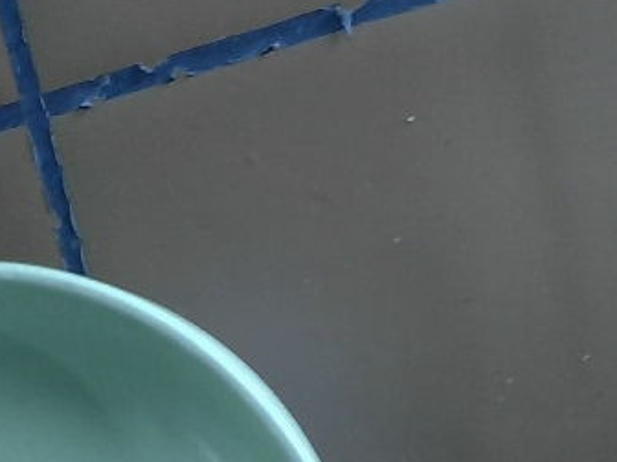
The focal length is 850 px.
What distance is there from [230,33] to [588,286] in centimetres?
15.6

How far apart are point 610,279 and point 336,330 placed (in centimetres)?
9.7

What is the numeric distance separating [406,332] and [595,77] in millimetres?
111

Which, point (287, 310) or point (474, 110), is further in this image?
point (287, 310)

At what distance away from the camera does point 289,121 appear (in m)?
0.310

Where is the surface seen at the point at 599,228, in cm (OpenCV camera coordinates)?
(10.0, -0.1, 29.4)

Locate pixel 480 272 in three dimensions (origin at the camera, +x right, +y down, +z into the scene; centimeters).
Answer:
(6.1, 1.4, 30.3)

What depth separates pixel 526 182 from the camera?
0.973 ft

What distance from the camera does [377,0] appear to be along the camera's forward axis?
0.980 feet

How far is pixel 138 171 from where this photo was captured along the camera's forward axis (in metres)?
0.323

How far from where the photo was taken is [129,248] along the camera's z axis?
0.327 meters

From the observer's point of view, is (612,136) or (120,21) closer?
(612,136)

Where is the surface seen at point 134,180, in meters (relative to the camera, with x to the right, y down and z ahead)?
(-0.067, -0.019, 0.324)

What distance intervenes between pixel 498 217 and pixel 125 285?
0.143m

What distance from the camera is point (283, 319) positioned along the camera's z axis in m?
0.319

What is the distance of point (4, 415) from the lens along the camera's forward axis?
198 millimetres

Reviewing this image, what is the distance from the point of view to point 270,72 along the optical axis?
12.16 inches

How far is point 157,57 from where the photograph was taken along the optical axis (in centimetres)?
31.6

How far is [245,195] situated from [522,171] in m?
0.100

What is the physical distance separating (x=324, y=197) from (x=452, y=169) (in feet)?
0.155

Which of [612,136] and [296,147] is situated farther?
[296,147]
